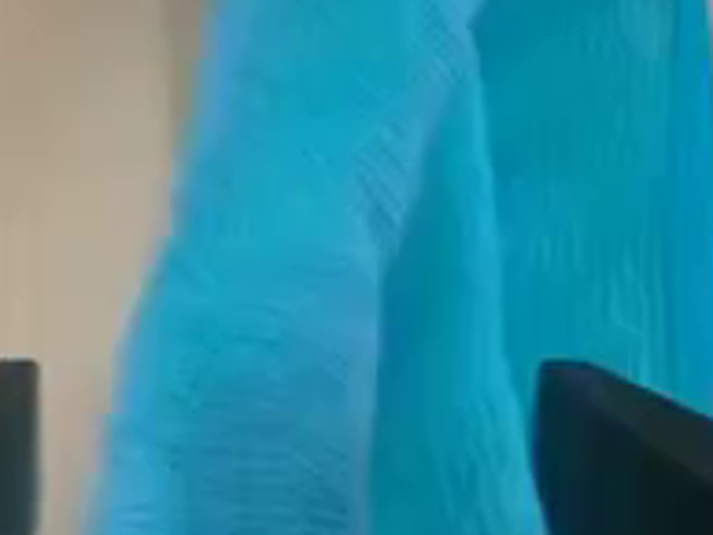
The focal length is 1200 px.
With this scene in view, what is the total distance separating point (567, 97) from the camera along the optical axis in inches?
7.00

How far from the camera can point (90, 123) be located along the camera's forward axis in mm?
188

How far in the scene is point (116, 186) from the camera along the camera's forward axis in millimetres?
185

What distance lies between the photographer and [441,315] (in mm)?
165

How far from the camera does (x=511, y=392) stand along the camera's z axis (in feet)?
0.545

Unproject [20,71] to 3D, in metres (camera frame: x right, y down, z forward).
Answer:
(-0.056, -0.033, 0.193)

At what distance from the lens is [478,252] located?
16.9 cm

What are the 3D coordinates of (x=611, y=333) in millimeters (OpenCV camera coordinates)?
(33, 9, 168)

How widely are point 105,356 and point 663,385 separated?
7.9 cm

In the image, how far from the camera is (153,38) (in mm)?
190

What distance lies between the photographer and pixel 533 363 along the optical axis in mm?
169

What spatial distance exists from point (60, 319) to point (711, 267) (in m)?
0.093

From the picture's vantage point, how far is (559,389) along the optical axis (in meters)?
0.106

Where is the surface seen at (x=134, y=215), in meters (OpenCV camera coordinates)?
(-0.035, -0.008, 0.184)
